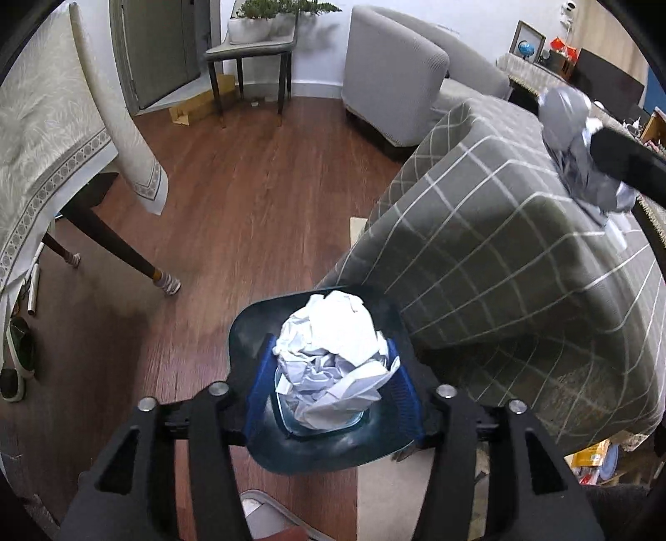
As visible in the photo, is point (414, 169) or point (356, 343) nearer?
point (356, 343)

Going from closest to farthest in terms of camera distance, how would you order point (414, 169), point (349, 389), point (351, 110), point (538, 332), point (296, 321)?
1. point (349, 389)
2. point (296, 321)
3. point (538, 332)
4. point (414, 169)
5. point (351, 110)

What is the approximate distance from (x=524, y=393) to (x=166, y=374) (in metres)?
0.677

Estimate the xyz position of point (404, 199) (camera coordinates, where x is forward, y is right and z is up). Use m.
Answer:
(0.210, 0.064, 0.067)

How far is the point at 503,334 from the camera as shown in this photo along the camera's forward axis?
17.6 centimetres

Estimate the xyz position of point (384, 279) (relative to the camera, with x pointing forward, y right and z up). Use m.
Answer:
(0.295, 0.063, -0.004)

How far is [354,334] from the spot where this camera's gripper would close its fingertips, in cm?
3.6

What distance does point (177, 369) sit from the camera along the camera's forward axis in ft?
1.656

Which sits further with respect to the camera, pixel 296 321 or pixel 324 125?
pixel 324 125

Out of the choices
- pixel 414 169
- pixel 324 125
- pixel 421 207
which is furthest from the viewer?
pixel 324 125

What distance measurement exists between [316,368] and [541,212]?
0.152m

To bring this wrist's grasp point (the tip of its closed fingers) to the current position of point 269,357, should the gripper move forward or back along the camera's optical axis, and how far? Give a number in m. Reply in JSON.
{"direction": "back", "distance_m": 0.033}

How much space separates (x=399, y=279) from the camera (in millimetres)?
276

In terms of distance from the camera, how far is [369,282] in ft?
1.039

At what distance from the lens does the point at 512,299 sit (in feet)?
0.498

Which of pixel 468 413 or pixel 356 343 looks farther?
pixel 356 343

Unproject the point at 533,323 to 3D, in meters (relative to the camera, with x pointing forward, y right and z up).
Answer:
(0.138, 0.144, -0.034)

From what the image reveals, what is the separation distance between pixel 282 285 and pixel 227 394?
0.589 meters

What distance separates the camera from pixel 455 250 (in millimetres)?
188

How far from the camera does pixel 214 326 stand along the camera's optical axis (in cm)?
57.4

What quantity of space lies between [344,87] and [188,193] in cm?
82.8

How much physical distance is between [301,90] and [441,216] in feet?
5.163

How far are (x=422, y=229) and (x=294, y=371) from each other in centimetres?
15.6

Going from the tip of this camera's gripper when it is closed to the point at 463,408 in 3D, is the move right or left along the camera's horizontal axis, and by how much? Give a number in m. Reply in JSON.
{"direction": "right", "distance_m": 0.040}

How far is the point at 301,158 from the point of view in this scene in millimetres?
933

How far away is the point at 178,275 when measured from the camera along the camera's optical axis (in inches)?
24.80

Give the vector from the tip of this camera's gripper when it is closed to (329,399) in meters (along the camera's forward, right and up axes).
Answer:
(-0.043, 0.000, -0.011)
